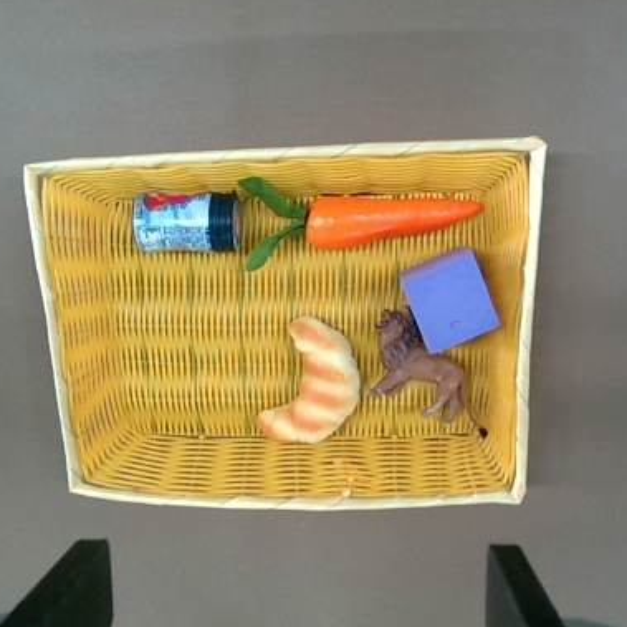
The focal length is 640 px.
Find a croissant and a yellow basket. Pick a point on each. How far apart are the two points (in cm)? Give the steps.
Croissant: at (328, 397), depth: about 53.8 cm
Yellow basket: at (169, 343), depth: about 57.4 cm
Gap in the image plane: about 15.0 cm
Depth gap = 57.4 - 53.8 = 3.6 cm
Straight-line distance = sqrt(gap in the image plane^2 + depth gap^2) = sqrt(15.0^2 + 3.6^2) = 15.4 cm
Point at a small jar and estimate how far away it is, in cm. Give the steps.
Location: (169, 222)
Edges: (133, 222), (240, 222)
Apparent span = 240 - 133 = 107 px
True span: about 8.3 cm
Depth = focal length * true span / apparent span = 640 * 8.3 / 107 = 49.6 cm
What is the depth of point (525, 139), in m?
0.463
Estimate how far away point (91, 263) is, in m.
0.543
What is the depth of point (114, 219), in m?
0.547
